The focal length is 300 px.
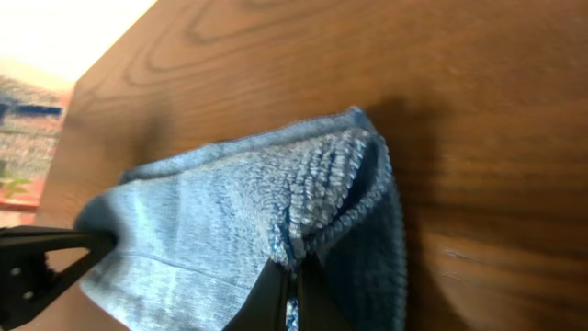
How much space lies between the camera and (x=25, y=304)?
0.722 ft

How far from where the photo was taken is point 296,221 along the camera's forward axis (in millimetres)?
98

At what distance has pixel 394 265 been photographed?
0.100 metres

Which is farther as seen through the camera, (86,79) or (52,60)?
(52,60)

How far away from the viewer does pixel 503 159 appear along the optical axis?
0.086 metres

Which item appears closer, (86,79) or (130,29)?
(130,29)

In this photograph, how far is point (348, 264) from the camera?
0.111 m

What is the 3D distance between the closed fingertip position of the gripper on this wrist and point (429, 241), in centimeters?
4.6

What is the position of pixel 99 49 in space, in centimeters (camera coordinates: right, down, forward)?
(-43.3, -26.0, 66.7)

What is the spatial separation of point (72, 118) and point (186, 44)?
585 mm

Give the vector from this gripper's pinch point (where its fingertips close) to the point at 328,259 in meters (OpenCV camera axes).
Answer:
(0.015, 0.002, 0.021)

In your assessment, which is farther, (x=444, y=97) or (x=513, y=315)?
(x=444, y=97)

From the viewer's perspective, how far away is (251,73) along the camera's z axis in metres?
0.192

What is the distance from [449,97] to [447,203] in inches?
1.42

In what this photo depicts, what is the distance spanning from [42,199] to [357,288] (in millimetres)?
882

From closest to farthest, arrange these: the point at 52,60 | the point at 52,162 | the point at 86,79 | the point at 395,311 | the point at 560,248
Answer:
the point at 560,248, the point at 395,311, the point at 86,79, the point at 52,162, the point at 52,60

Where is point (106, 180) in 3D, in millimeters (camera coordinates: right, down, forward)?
(-232, 21, 370)

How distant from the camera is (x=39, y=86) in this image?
2.984 feet

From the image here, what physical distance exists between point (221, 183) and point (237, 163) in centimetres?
1.5

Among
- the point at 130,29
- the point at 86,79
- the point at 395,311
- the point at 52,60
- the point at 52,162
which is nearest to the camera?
the point at 395,311

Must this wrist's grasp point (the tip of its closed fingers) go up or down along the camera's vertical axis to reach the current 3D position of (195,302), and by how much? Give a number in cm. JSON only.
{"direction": "down", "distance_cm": 4.3}

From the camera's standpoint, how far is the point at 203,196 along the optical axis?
17.4 cm

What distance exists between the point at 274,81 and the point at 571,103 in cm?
13.0

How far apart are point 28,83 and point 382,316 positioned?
3.874ft

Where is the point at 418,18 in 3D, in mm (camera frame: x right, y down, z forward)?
(50, -57, 115)

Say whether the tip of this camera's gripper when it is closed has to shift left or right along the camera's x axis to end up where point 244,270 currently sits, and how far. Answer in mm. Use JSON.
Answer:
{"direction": "left", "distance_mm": 23}

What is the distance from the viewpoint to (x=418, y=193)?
0.101 metres
